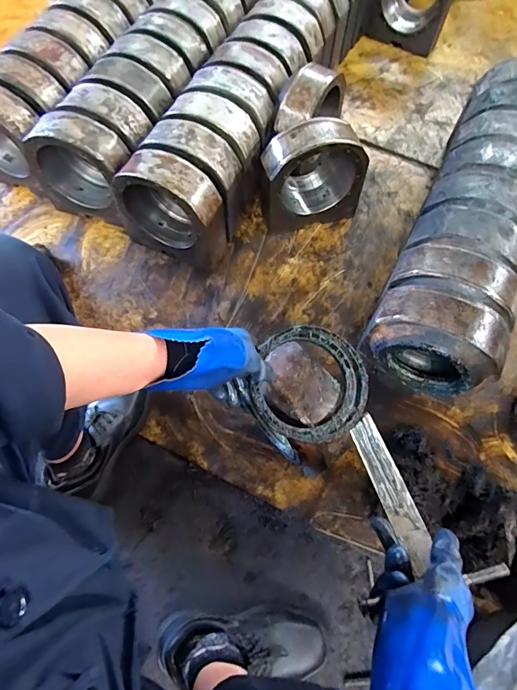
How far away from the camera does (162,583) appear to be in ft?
2.334

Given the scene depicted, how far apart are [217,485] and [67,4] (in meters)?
1.188

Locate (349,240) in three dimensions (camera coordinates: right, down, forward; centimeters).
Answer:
(22.4, -25.7, 100.2)

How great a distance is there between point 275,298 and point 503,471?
22.99 inches

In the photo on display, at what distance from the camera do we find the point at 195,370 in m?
0.417

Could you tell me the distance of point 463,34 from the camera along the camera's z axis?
1.329 meters

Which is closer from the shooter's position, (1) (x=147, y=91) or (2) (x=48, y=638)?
(2) (x=48, y=638)

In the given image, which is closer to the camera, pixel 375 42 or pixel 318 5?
pixel 318 5

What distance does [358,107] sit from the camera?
3.909ft

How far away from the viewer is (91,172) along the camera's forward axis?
976 mm

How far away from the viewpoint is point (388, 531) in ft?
1.515

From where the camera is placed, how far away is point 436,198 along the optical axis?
2.663 feet

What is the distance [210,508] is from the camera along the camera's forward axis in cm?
76.2

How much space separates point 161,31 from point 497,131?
794 mm

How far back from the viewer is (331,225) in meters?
1.027

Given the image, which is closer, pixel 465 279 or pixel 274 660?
pixel 274 660

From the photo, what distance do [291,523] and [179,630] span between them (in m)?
0.248

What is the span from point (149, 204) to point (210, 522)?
671 mm

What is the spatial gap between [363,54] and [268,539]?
1437 millimetres

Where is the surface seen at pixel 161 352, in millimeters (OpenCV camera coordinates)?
(-103, 8, 433)

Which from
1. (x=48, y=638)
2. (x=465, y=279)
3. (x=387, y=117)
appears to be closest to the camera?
(x=48, y=638)

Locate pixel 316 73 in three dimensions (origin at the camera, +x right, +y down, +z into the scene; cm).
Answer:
(12.6, -59.2, 88.8)

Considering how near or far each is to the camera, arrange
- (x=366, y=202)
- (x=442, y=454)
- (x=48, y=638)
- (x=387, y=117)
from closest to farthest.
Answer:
1. (x=48, y=638)
2. (x=442, y=454)
3. (x=366, y=202)
4. (x=387, y=117)
